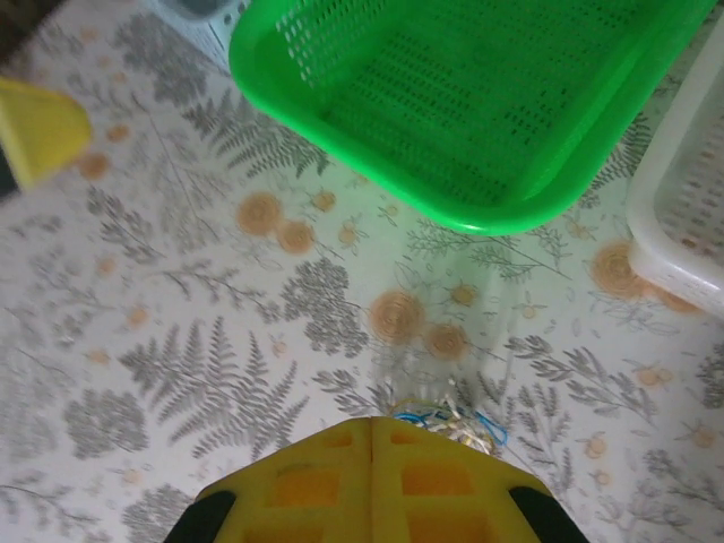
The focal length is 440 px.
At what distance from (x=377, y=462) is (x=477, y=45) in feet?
1.36

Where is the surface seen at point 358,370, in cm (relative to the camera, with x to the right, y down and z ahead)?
(-0.5, 7.3, 32.7)

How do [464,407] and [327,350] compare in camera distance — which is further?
[327,350]

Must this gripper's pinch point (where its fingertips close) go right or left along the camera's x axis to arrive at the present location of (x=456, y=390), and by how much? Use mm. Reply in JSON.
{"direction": "right", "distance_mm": 64}

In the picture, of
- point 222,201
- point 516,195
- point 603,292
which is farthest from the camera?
point 222,201

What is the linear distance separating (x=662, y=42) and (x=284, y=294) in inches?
12.19

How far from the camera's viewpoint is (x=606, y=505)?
0.28 meters

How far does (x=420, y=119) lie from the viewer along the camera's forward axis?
381 millimetres

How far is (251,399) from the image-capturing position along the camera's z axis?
12.98 inches

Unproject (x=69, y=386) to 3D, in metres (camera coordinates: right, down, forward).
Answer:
(-0.237, 0.092, 0.349)

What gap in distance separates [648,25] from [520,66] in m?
0.10

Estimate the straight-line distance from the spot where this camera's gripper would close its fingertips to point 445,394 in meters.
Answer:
0.23

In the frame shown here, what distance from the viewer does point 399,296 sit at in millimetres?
340

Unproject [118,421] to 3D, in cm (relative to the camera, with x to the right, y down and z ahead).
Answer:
(-19.0, 11.6, 33.6)

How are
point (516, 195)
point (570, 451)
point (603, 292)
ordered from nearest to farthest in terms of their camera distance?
point (570, 451)
point (603, 292)
point (516, 195)

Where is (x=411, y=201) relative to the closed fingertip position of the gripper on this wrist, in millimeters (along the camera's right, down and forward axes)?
(26, -77, 168)

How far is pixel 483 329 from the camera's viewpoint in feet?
1.07

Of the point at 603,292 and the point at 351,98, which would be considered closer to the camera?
the point at 603,292

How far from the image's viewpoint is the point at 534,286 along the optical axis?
33.1 centimetres

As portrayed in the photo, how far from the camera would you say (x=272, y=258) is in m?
0.36

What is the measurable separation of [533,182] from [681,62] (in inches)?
6.53

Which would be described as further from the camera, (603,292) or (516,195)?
(516,195)

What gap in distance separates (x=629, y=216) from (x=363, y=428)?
214 millimetres

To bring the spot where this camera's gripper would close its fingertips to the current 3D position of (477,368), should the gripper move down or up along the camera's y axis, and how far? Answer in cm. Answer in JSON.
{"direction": "down", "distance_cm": 3.4}

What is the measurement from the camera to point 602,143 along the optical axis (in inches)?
10.00

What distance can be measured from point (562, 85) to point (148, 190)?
376 millimetres

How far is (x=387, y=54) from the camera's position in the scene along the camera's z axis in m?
0.41
